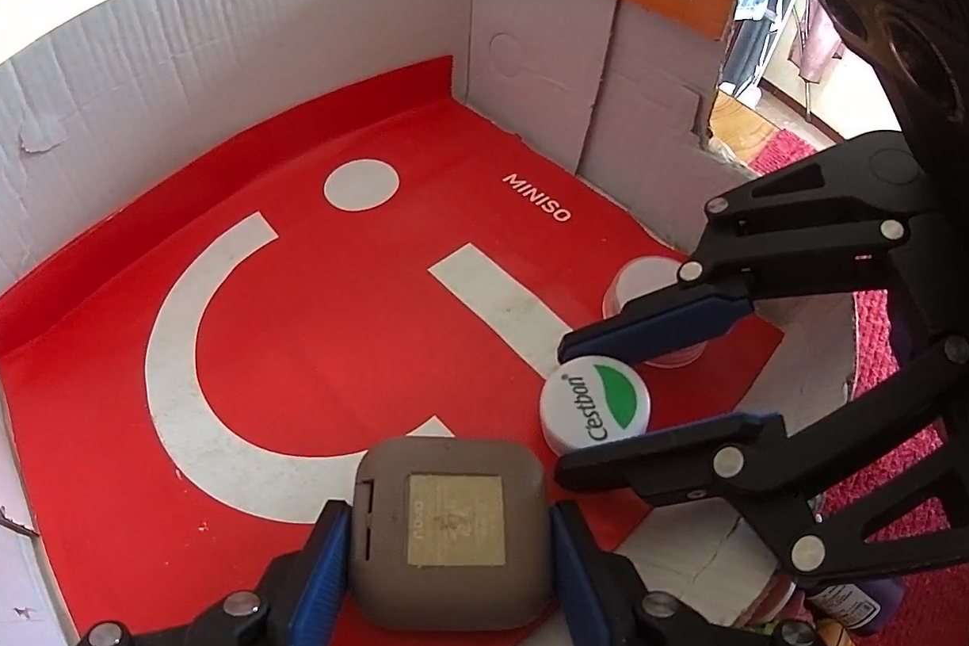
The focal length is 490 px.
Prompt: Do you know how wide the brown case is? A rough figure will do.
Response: The brown case: about 4 centimeters.

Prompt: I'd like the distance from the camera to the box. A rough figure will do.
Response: That's 11 centimeters.

